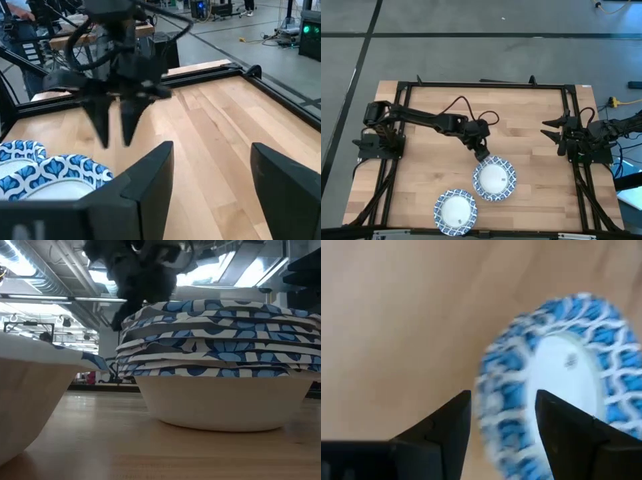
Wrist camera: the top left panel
Query: Estimate depth: the point at (x=146, y=177). (in centimetres) Round it.
Result: It's roughly 7 centimeters from the lens.
Query: Estimate depth: the point at (x=162, y=186). (in centimetres) Round it.
Result: It's roughly 9 centimeters from the lens.
Query: Estimate depth: the point at (x=218, y=103). (in centimetres) Round it.
Result: It's roughly 66 centimeters from the lens.
Query: Estimate depth: the point at (x=4, y=56). (in centimetres) Round it.
Result: It's roughly 68 centimeters from the lens.
Query: Estimate depth: the point at (x=300, y=53). (in centimetres) Round it.
Result: It's roughly 342 centimeters from the lens.
Query: Estimate depth: the point at (x=168, y=79). (in centimetres) Round it.
Result: It's roughly 84 centimeters from the lens.
Query: Quick check: how far is the point at (x=260, y=217) from the point at (x=300, y=53), in centimetres? Round it.
Result: Somewhere around 385 centimeters.
